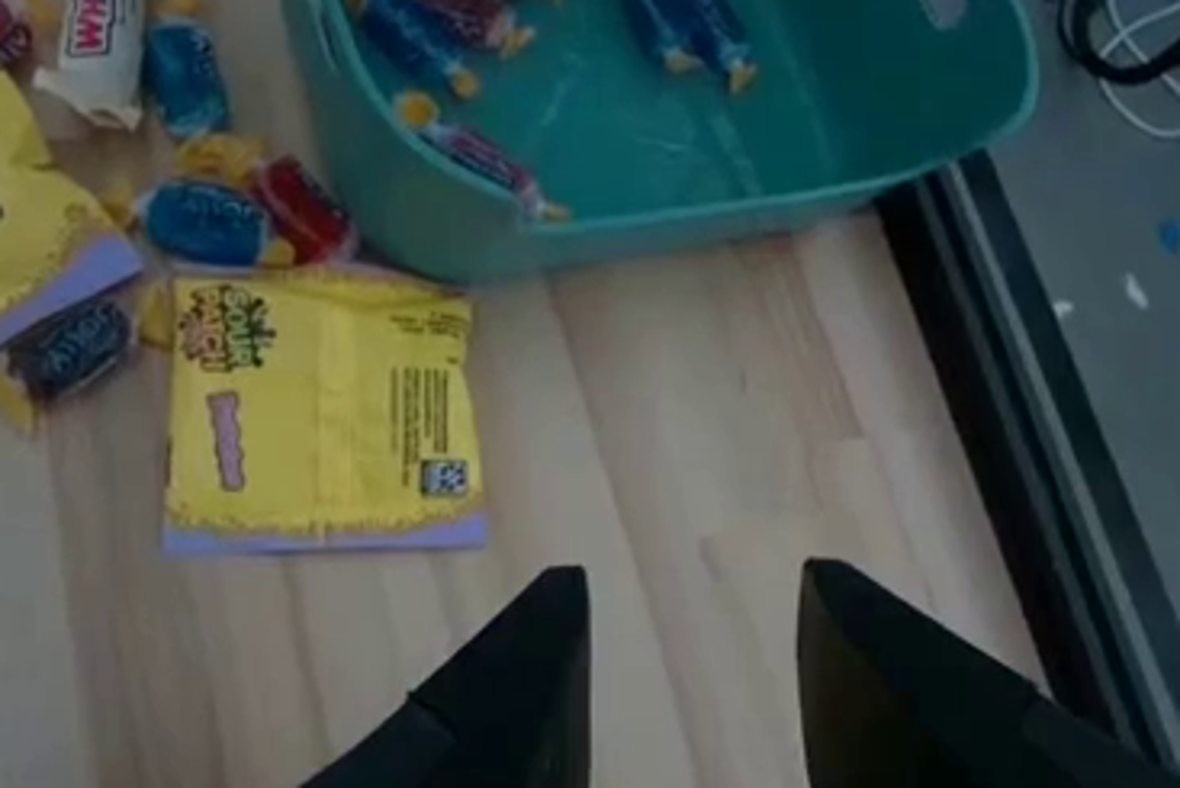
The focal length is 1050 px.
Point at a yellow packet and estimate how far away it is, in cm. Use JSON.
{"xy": [326, 448], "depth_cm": 26.6}
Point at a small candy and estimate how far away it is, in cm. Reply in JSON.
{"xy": [390, 14], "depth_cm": 31.1}
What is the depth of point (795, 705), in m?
0.302
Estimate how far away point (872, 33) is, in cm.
34.8
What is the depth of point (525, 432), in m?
0.298
